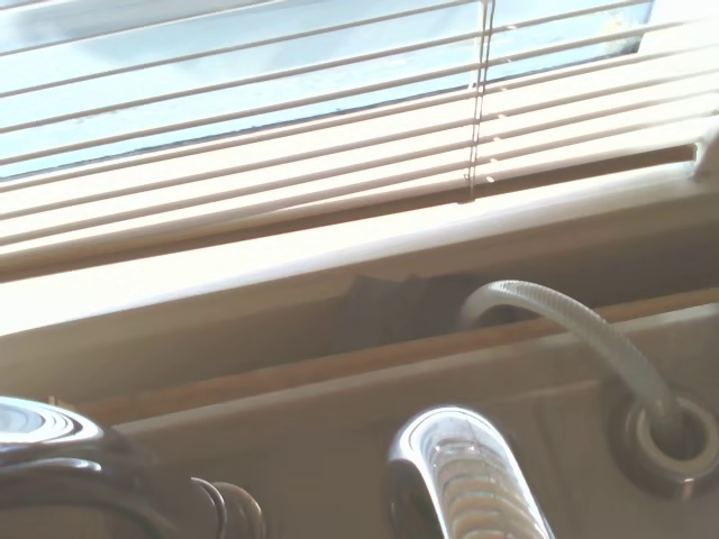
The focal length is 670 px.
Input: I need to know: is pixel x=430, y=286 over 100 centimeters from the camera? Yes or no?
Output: no
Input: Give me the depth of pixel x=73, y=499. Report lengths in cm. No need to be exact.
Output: around 17 centimeters
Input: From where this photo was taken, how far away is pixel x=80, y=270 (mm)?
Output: around 426 millimeters
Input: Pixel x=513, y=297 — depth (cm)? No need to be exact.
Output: around 34 centimeters
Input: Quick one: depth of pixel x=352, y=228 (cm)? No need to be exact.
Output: around 45 centimeters
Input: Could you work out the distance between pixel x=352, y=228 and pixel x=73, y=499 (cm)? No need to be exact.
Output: around 30 centimeters
